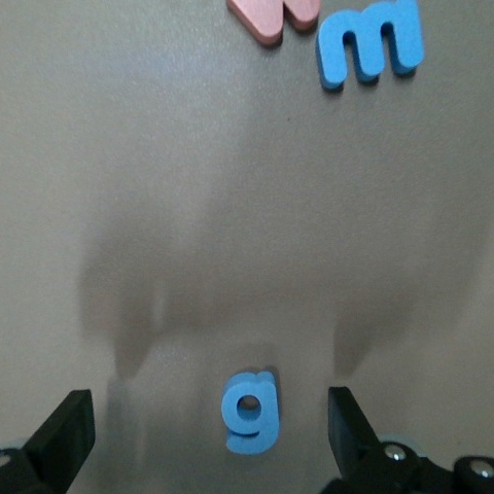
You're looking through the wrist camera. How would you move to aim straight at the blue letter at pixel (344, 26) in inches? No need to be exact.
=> 2 to the right and 6 up
